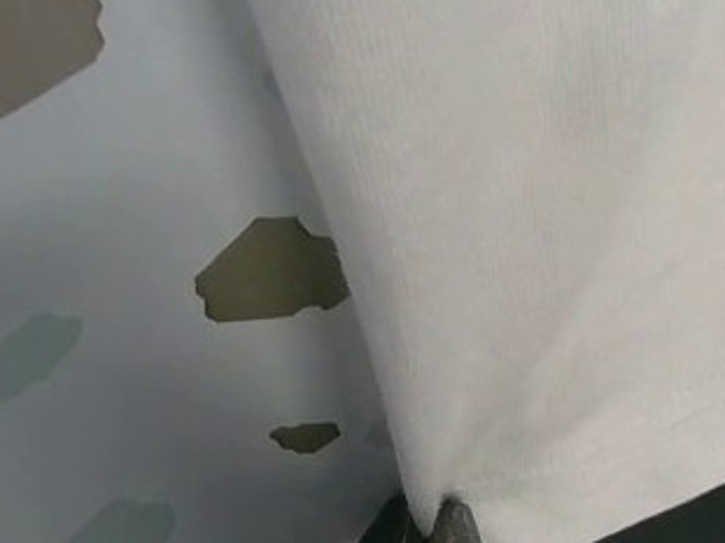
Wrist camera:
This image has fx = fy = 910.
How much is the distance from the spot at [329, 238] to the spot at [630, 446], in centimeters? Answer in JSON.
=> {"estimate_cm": 7.3}
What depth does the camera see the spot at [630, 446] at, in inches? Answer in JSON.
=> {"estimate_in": 6.0}
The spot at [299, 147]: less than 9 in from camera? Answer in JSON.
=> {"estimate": true}
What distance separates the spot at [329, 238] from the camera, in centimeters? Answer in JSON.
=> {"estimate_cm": 11.1}
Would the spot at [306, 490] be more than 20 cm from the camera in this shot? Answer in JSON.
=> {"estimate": false}
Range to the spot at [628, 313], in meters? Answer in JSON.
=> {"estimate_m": 0.136}
